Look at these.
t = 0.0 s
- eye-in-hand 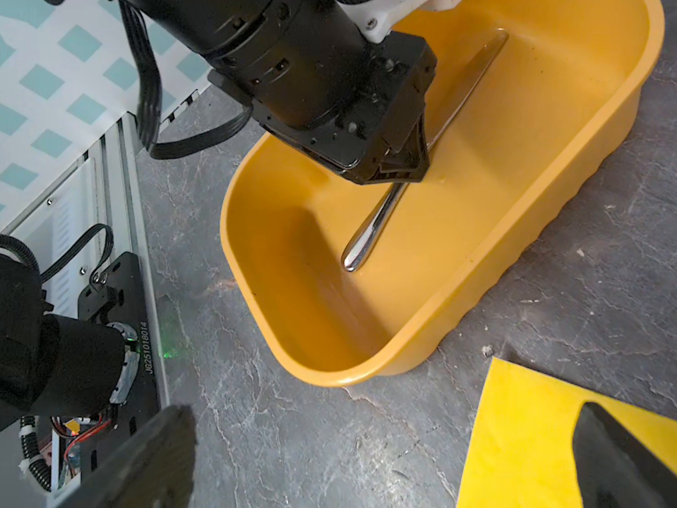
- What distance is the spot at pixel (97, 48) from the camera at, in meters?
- 0.484 metres.
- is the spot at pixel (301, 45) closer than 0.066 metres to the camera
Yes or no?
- No.
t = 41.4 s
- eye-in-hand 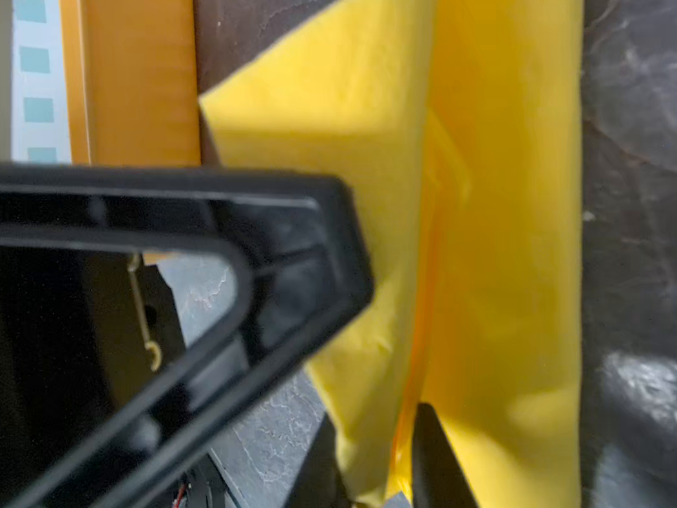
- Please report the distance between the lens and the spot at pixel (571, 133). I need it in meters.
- 0.083 metres.
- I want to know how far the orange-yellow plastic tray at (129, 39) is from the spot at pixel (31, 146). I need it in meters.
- 0.431 metres.
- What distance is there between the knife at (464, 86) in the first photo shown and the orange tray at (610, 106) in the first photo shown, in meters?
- 0.131 metres.
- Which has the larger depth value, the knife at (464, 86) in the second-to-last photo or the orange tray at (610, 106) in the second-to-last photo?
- The knife.
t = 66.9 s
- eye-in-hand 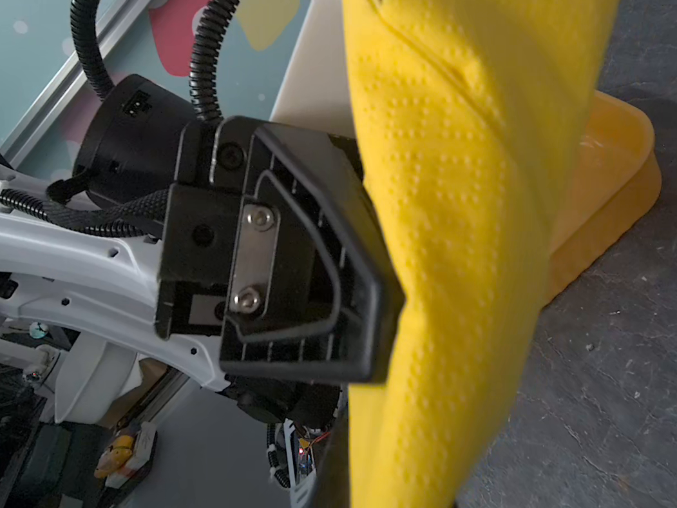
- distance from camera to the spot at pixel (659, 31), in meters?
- 0.424 metres.
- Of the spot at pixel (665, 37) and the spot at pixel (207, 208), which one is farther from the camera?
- The spot at pixel (665, 37).
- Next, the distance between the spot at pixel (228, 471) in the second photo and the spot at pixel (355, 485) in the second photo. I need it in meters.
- 0.284 metres.
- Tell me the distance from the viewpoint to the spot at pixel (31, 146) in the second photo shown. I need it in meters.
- 0.591 metres.
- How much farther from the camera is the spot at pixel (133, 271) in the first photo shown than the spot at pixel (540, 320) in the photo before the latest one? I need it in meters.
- 0.326 metres.
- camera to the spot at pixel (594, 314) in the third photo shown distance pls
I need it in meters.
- 0.354 metres.
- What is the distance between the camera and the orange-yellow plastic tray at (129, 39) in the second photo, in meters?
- 0.256 metres.
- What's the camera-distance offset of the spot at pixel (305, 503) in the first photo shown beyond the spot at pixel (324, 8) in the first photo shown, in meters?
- 0.102 metres.
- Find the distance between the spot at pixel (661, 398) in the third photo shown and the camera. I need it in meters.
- 0.296 metres.
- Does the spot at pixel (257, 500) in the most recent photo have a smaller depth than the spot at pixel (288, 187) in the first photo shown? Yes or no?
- No.
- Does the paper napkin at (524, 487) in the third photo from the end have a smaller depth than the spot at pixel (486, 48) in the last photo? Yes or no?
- No.
